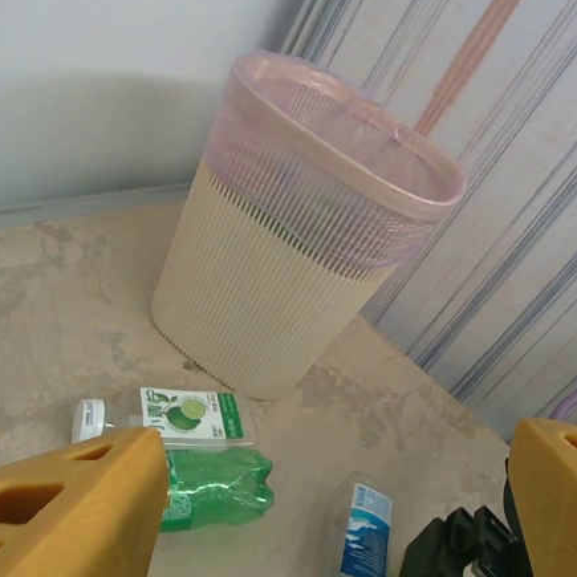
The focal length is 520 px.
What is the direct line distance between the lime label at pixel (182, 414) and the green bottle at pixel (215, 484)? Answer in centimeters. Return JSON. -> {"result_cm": 7.8}
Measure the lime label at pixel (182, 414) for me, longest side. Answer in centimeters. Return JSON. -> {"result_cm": 9.0}
